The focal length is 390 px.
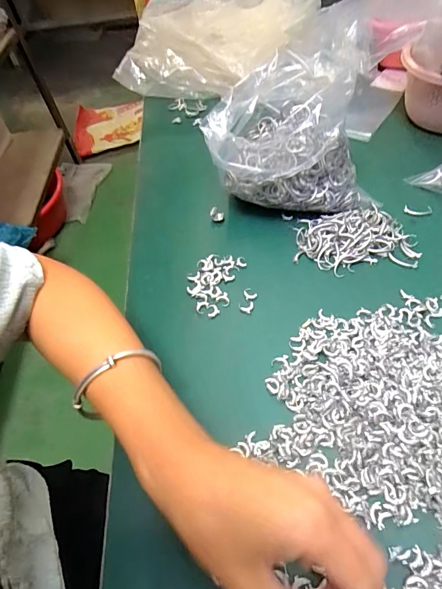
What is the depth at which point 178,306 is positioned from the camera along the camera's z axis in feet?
1.307

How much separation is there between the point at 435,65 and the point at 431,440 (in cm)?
44.0

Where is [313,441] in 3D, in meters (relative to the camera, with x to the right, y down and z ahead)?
(0.072, 0.113, 0.306)

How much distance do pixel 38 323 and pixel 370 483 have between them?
0.269 m

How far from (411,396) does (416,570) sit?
4.51 inches

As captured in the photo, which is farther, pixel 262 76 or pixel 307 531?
pixel 262 76

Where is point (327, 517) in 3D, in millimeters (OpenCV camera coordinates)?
(50, 104, 186)

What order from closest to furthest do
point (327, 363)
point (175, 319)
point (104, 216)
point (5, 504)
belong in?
point (5, 504)
point (327, 363)
point (175, 319)
point (104, 216)

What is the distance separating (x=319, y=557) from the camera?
17.8cm

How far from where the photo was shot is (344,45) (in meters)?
0.572

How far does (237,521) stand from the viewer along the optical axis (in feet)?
0.615

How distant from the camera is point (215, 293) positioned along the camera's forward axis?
400 millimetres

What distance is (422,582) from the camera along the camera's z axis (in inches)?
9.78

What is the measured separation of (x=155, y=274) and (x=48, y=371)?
0.890 metres

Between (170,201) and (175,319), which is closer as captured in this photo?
(175,319)

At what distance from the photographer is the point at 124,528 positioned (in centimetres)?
28.9

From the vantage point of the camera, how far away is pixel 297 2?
0.680m

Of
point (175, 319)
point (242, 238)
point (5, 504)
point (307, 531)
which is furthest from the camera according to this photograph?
point (242, 238)

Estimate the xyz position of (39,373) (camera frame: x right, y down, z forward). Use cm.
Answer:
(-53.6, 23.1, 116.4)

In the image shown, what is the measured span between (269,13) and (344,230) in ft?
1.756

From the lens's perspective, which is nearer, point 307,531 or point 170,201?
point 307,531

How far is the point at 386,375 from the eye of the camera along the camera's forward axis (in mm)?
326

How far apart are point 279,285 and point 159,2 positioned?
0.779m
